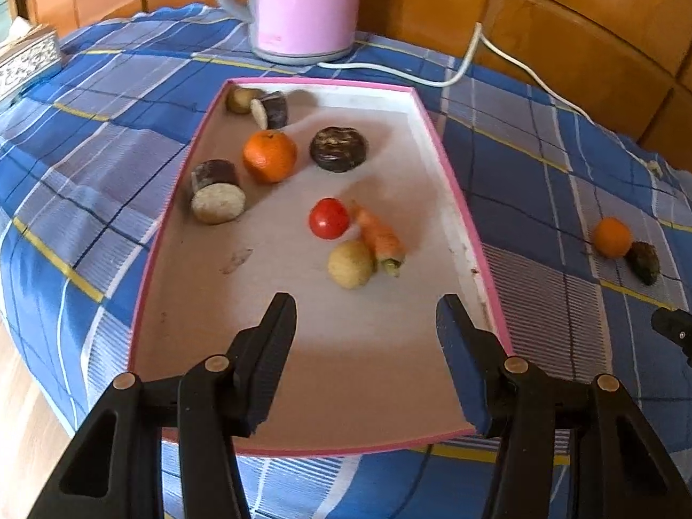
> For the dark brown fruit at column 644, row 262 to be kept by the crop, which half of the frame should be trimmed off, left or right?
left
> If the tomato at column 329, row 218 stays put and the dark brown fruit at column 644, row 262 is nudged so they touch, which way is the dark brown fruit at column 644, row 262 nudged, left or right, as the camera sees it?
left
